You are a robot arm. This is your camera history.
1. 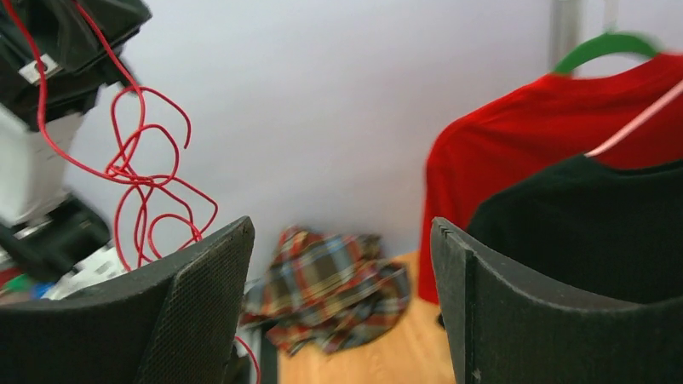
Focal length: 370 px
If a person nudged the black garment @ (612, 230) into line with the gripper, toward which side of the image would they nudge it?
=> left
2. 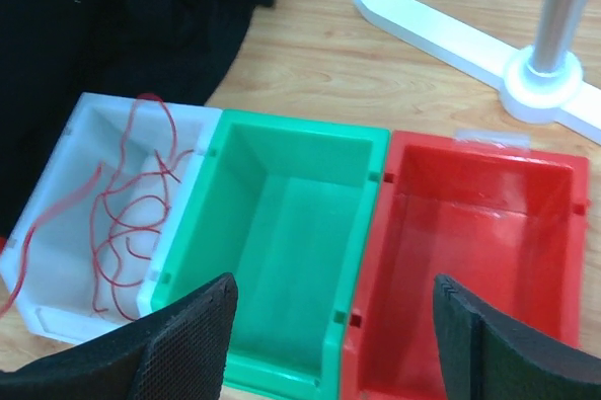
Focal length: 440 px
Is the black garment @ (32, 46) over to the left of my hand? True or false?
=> true
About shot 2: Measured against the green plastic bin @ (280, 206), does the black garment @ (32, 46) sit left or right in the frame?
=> left
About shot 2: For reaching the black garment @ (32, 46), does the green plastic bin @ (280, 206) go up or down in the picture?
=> up
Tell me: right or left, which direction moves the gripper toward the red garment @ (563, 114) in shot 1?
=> right
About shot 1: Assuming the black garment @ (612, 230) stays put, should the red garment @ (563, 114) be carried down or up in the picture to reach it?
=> down
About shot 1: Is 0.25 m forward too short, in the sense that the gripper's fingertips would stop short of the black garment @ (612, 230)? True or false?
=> false
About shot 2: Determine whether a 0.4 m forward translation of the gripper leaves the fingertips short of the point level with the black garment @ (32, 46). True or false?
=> false
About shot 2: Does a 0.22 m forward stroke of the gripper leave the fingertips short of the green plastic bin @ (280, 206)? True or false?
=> false
